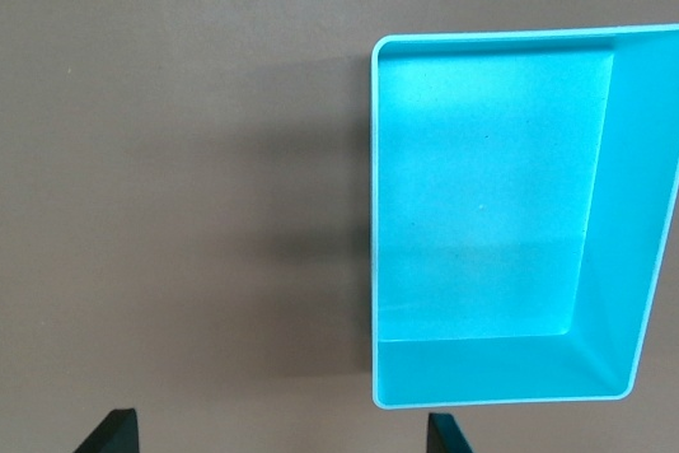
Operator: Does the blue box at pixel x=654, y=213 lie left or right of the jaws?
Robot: right
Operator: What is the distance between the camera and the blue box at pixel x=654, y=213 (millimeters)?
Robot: 402
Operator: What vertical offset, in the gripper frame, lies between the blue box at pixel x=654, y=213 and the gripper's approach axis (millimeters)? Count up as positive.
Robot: 59
